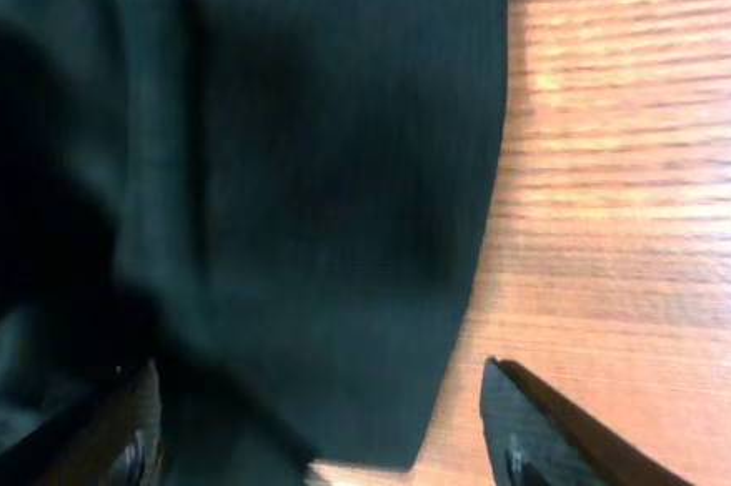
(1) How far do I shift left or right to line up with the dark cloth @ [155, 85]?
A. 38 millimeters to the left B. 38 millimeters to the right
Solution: A
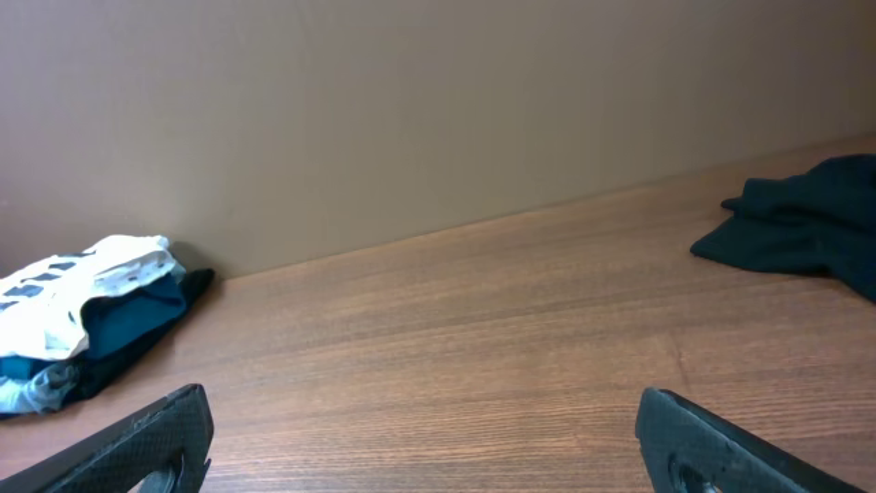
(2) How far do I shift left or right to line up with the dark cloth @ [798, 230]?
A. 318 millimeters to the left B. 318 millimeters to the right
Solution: B
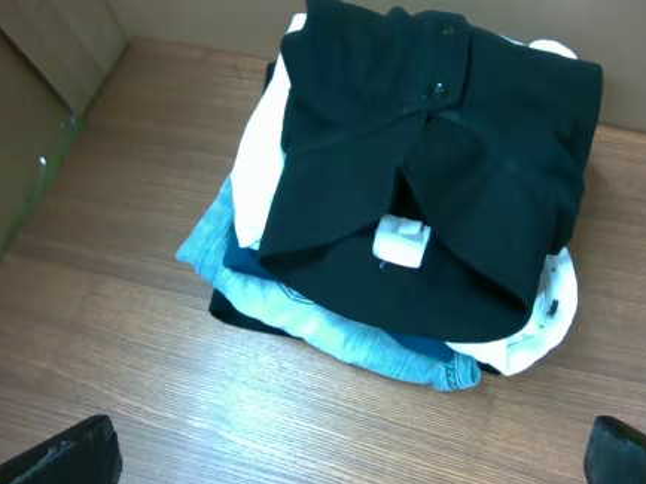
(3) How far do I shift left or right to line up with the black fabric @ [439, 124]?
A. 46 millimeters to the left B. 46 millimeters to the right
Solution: B
